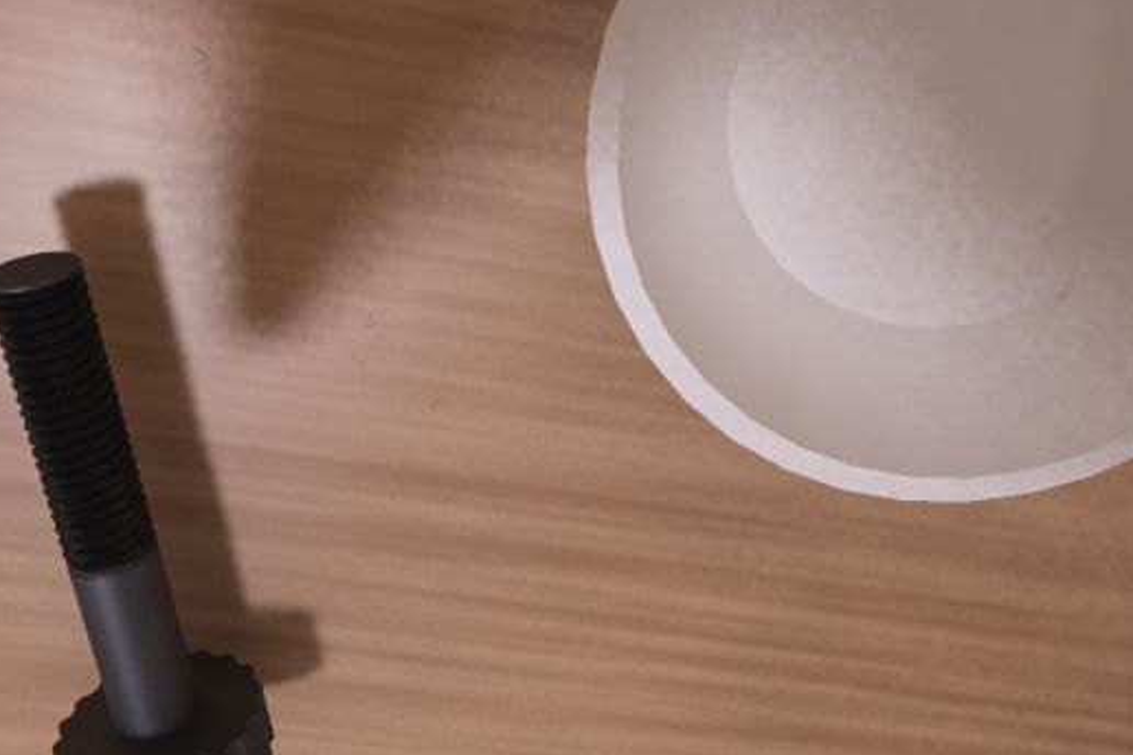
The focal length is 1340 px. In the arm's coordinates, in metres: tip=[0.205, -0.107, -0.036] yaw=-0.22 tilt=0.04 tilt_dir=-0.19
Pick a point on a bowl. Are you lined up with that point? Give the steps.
Bowl: at (993, 110)
Going straight down, the gripper lands at: (571, 421)
Error right in the picture: about 0.046 m
Error up in the picture: about 0.039 m
Picture right, in the arm's axes = (cos(yaw), sin(yaw)) = (cos(-0.22), sin(-0.22)) = (0.976, -0.218)
Picture up, in the arm's axes = (-sin(yaw), cos(yaw)) = (0.218, 0.976)
Move = error right * picture right + error up * picture up = 0.046 * (0.976, -0.218) + 0.039 * (0.218, 0.976) = (0.053, 0.028) m
New position = tip + move = (0.205, -0.107) + (0.053, 0.028) = (0.258, -0.079) m
Length of the move = sqrt(0.053^2 + 0.028^2) = 0.060 m
Lined up (within 0.02 m)? 0.060 >= 0.02, so no
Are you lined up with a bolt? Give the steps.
Bolt: at (117, 567)
Going straight down, the gripper lands at: (571, 421)
Error right in the picture: about -0.049 m
Error up in the picture: about -0.008 m
Picture right, in the arm's axes = (cos(yaw), sin(yaw)) = (cos(-0.22), sin(-0.22)) = (0.976, -0.218)
Picture up, in the arm's axes = (-sin(yaw), cos(yaw)) = (0.218, 0.976)
Move = error right * picture right + error up * picture up = -0.049 * (0.976, -0.218) + (-0.008) * (0.218, 0.976) = (-0.050, 0.003) m
New position = tip + move = (0.205, -0.107) + (-0.050, 0.003) = (0.155, -0.104) m
Length of the move = sqrt((-0.050)^2 + 0.003^2) = 0.050 m
Lined up (within 0.02 m)? 0.050 >= 0.02, so no
